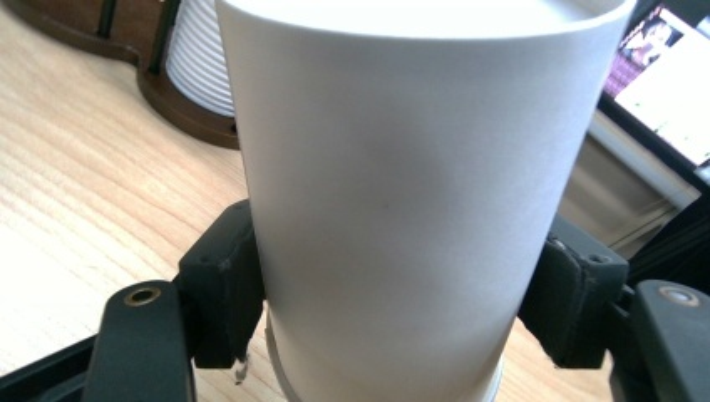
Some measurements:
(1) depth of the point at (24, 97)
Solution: 7.3 inches.
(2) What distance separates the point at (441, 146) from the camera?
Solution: 1.7 inches.
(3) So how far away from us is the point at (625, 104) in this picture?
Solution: 62.6 inches.
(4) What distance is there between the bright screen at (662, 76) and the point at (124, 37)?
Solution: 77.4 inches.
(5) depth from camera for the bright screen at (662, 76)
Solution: 59.3 inches.
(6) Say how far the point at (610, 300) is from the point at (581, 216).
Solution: 69.0 inches.
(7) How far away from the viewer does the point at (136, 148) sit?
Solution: 8.0 inches.
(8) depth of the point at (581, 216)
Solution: 61.1 inches.
